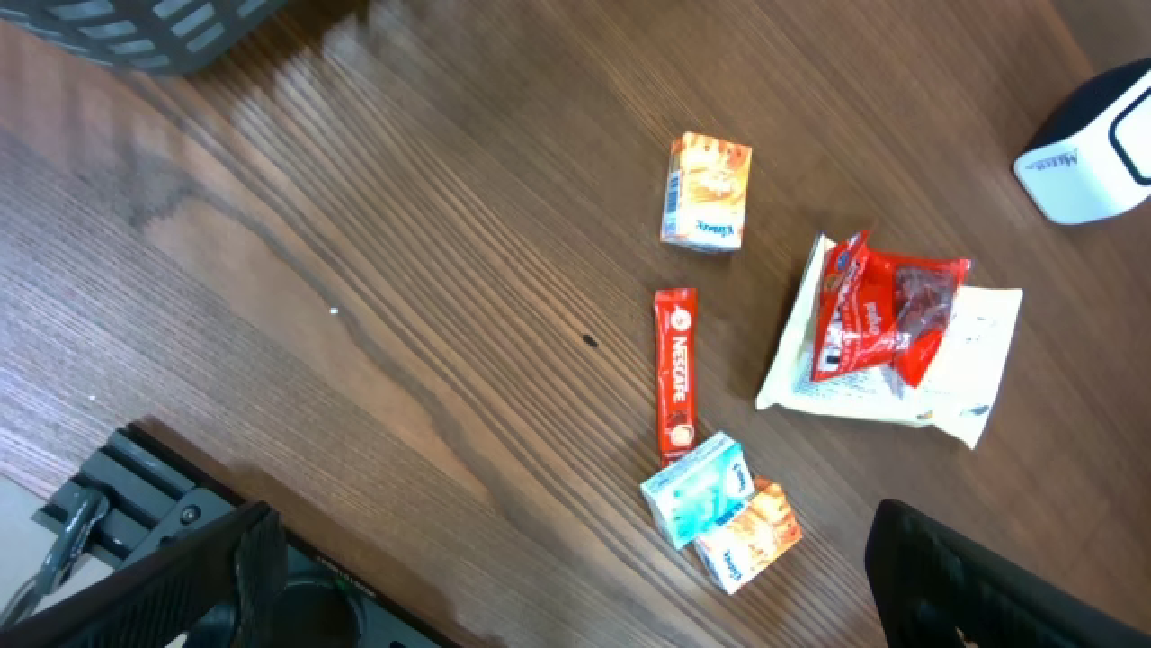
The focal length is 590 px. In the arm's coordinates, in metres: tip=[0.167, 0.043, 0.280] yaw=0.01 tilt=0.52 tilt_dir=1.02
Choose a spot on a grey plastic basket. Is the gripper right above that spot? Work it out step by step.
Grey plastic basket: pixel (162, 36)
Going straight down, the gripper lands at: (442, 365)
Offset right in the picture ≈ -0.133 m
Offset up in the picture ≈ 0.160 m
Picture right, in the arm's axes = (cos(yaw), sin(yaw)) = (cos(0.01), sin(0.01)) = (1.000, 0.010)
Picture up, in the arm's axes = (-sin(yaw), cos(yaw)) = (-0.010, 1.000)
Move = offset right × picture right + offset up × picture up = -0.133 × (1.000, 0.010) + 0.160 × (-0.010, 1.000) = (-0.135, 0.159) m
Target = tip + move = (0.167, 0.043) + (-0.135, 0.159) = (0.032, 0.202) m
Distance to move = √((-0.135)² + 0.159²) = 0.209 m
Lined up (within 0.02 m)? 0.209 ≥ 0.02, so no
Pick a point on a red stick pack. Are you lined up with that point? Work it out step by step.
Red stick pack: pixel (673, 299)
Going straight down, the gripper lands at: (442, 365)
Offset right in the picture ≈ 0.158 m
Offset up in the picture ≈ 0.044 m
Picture right, in the arm's axes = (cos(yaw), sin(yaw)) = (cos(0.01), sin(0.01)) = (1.000, 0.010)
Picture up, in the arm's axes = (-sin(yaw), cos(yaw)) = (-0.010, 1.000)
Move = offset right × picture right + offset up × picture up = 0.158 × (1.000, 0.010) + 0.044 × (-0.010, 1.000) = (0.158, 0.046) m
Target = tip + move = (0.167, 0.043) + (0.158, 0.046) = (0.325, 0.089) m
Distance to move = √(0.158² + 0.046²) = 0.165 m
Lined up (within 0.02 m)? 0.165 ≥ 0.02, so no
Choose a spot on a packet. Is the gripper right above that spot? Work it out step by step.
Packet: pixel (705, 198)
Going straight down, the gripper lands at: (442, 365)
Offset right in the picture ≈ 0.173 m
Offset up in the picture ≈ 0.113 m
Picture right, in the arm's axes = (cos(yaw), sin(yaw)) = (cos(0.01), sin(0.01)) = (1.000, 0.010)
Picture up, in the arm's axes = (-sin(yaw), cos(yaw)) = (-0.010, 1.000)
Move = offset right × picture right + offset up × picture up = 0.173 × (1.000, 0.010) + 0.113 × (-0.010, 1.000) = (0.172, 0.115) m
Target = tip + move = (0.167, 0.043) + (0.172, 0.115) = (0.339, 0.158) m
Distance to move = √(0.172² + 0.115²) = 0.207 m
Lined up (within 0.02 m)? 0.207 ≥ 0.02, so no
